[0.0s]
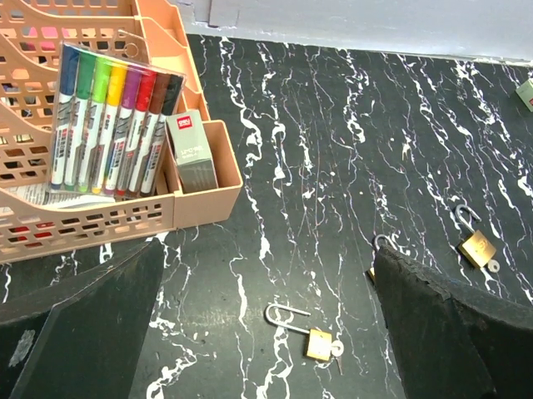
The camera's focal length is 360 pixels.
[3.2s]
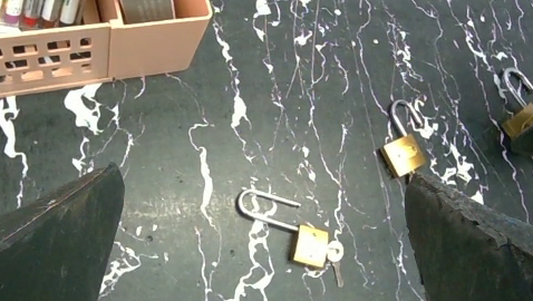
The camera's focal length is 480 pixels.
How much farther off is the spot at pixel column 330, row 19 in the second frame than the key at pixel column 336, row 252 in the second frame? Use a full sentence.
How much farther the spot at pixel column 330, row 19 in the second frame is than the key at pixel column 336, row 252 in the second frame from the camera: 64 mm.
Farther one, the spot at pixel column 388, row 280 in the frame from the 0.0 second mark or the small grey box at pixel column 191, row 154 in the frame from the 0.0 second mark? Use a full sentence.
From the camera's viewpoint, the farther of the spot at pixel column 388, row 280 in the frame from the 0.0 second mark and the small grey box at pixel column 191, row 154 in the frame from the 0.0 second mark is the small grey box at pixel column 191, row 154 in the frame from the 0.0 second mark.
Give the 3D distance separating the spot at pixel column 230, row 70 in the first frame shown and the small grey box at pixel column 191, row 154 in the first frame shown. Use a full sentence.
The distance separating the spot at pixel column 230, row 70 in the first frame shown and the small grey box at pixel column 191, row 154 in the first frame shown is roughly 280 mm.
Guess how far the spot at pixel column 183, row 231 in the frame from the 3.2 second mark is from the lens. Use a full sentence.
The estimated depth of the spot at pixel column 183, row 231 in the frame from the 3.2 second mark from the camera is 374 mm.
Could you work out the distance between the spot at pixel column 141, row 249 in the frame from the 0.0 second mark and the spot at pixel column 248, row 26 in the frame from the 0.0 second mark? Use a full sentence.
distance from the spot at pixel column 141, row 249 in the frame from the 0.0 second mark to the spot at pixel column 248, row 26 in the frame from the 0.0 second mark is roughly 551 mm
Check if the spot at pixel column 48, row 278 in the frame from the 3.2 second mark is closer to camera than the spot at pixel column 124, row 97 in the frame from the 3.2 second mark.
Yes.
